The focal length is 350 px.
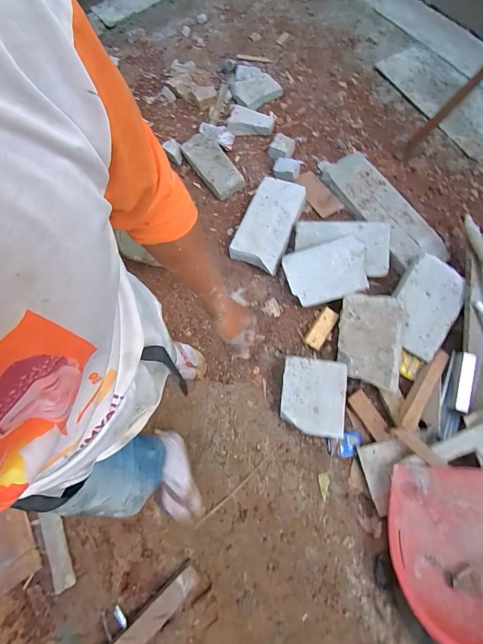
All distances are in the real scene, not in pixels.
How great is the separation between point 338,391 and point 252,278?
54.5cm

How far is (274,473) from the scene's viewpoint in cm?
125.1

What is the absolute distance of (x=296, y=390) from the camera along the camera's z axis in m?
1.188

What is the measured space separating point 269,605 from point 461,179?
183.2 cm

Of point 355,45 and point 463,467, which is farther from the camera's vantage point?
point 355,45

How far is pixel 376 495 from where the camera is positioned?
1170 millimetres

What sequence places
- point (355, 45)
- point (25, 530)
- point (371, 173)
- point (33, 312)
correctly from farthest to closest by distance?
point (355, 45), point (371, 173), point (25, 530), point (33, 312)

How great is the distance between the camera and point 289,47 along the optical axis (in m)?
1.864

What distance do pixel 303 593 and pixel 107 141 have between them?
1366 mm

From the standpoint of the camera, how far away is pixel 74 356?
23.5 centimetres

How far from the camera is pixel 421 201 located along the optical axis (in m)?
1.523

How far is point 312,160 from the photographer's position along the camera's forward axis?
1556mm

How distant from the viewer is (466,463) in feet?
3.570

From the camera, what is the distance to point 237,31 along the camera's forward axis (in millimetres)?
1897

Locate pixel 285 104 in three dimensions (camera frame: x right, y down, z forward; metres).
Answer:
(0.240, -1.177, 1.664)

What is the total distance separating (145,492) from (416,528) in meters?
0.828

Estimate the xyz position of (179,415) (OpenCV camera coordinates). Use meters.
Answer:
(-0.214, 0.300, 1.282)

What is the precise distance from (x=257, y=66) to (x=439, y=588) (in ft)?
7.648

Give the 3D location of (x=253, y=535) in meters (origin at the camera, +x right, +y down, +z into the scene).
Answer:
(0.043, 0.656, 1.245)

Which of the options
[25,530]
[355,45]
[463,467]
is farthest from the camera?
[355,45]

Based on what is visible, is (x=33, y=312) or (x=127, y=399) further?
(x=127, y=399)

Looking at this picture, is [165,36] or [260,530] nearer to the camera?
[260,530]

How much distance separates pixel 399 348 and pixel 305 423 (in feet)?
1.283
